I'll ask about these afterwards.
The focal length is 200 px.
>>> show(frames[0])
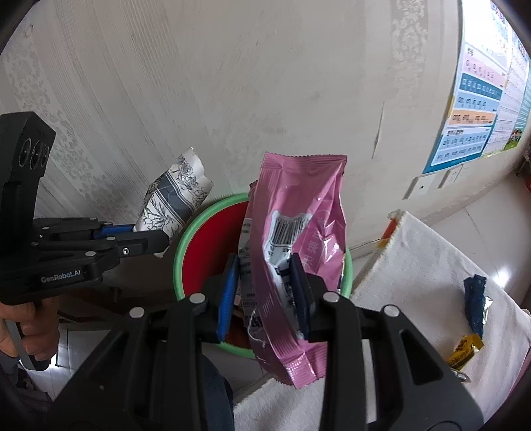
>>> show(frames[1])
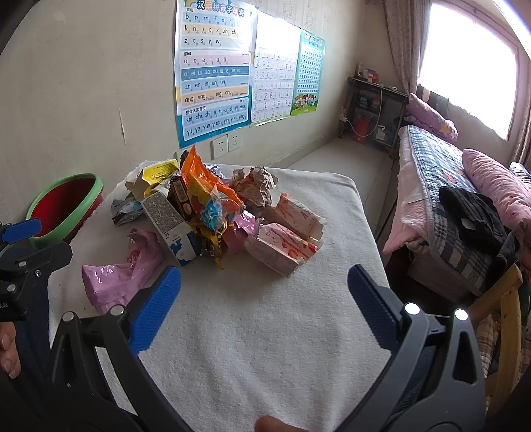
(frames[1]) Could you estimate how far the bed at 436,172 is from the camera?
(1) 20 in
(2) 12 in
(1) 20 in

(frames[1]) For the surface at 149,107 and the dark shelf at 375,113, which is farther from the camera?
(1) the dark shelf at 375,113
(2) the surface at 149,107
(1) the dark shelf at 375,113

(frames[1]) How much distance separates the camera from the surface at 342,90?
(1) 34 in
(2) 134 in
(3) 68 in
(3) 68 in

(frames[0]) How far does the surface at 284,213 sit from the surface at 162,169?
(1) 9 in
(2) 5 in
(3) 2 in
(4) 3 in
(1) 9 in

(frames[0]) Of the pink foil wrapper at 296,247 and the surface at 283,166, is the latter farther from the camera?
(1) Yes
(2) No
(1) Yes

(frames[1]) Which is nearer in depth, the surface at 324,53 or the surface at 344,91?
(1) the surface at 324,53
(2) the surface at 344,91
(1) the surface at 324,53

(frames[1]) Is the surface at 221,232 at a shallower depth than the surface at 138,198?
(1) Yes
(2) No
(1) Yes

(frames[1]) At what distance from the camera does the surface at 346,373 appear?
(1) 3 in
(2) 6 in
(2) 6 in

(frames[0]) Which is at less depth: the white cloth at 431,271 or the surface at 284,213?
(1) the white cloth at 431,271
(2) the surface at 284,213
(2) the surface at 284,213

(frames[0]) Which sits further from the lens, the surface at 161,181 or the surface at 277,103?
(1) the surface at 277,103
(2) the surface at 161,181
(1) the surface at 277,103

